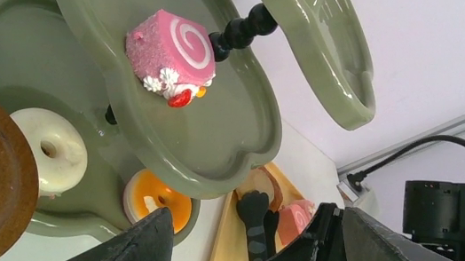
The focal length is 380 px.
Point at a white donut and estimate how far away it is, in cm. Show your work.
Pixel: (54, 139)
Edge pixels: (39, 108), (69, 189)
Apparent span = √((69 - 39)² + (189 - 108)²) = 86 px
Actual span ≈ 6.8 cm
Depth = focal length × actual span / apparent span = 380 × 6.8 / 86 = 30.0 cm
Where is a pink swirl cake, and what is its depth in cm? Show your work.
Pixel: (169, 50)
Edge pixels: (146, 19), (202, 95)
Apparent span = √((202 - 146)² + (95 - 19)²) = 94 px
Actual span ≈ 6.0 cm
Depth = focal length × actual span / apparent span = 380 × 6.0 / 94 = 24.3 cm
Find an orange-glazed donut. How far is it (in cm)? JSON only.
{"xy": [145, 192], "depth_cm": 35.8}
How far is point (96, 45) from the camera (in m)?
0.23
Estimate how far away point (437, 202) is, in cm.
34.0
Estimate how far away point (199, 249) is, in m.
0.43
